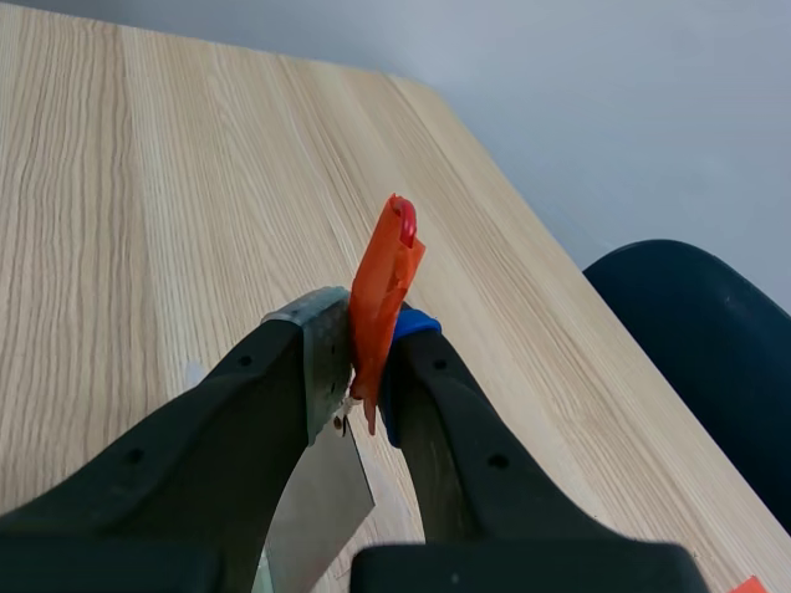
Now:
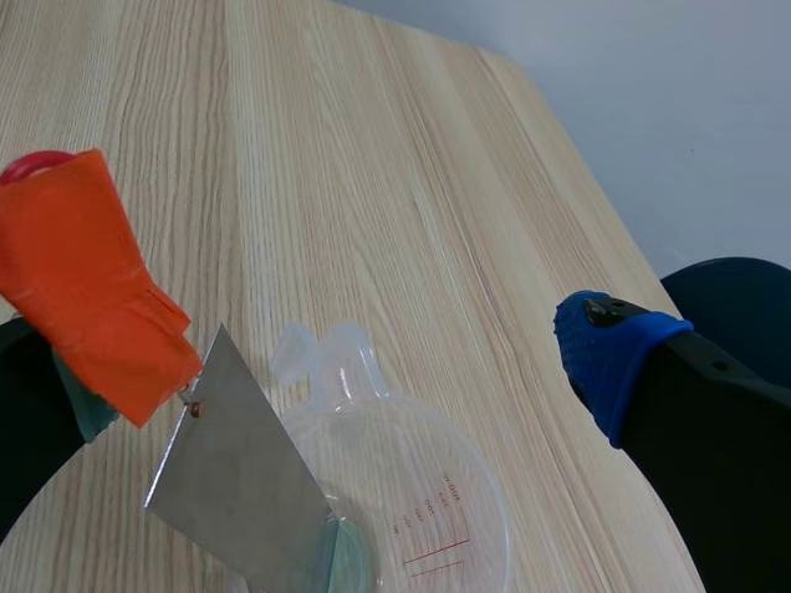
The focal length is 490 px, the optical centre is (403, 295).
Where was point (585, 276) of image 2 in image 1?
[506, 277]
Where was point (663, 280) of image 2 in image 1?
[585, 269]
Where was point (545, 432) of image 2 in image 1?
hidden
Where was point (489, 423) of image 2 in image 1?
hidden
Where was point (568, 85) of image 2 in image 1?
[478, 98]
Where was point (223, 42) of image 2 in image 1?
[124, 98]
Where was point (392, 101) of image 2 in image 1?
[302, 134]
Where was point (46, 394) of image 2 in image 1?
on the gripper
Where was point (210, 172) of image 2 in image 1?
[117, 225]
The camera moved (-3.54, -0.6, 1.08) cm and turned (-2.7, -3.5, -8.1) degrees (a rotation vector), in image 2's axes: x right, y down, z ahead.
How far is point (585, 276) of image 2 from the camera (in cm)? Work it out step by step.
In image 1: (506, 277)
Lens distortion: small
Corrected for the turn = (506, 277) rotated by (2.7, 3.5, 8.1) degrees = (541, 271)
Disparity in x = 541 - 585 = -44 px
Pixels from centre = 541 - 403 = 138 px
Depth = (focal length * move right - pixels from centre * move ahead) / disparity = (490 * (-3.54) - 138 * 1.08) / (-44) = (-1734.6 - 149.04) / (-44) = -1883.64 / (-44) = 42.8 cm
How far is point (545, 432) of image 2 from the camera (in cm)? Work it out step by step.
In image 1: hidden, so can't triangulate
Depth ~ 31.1 cm
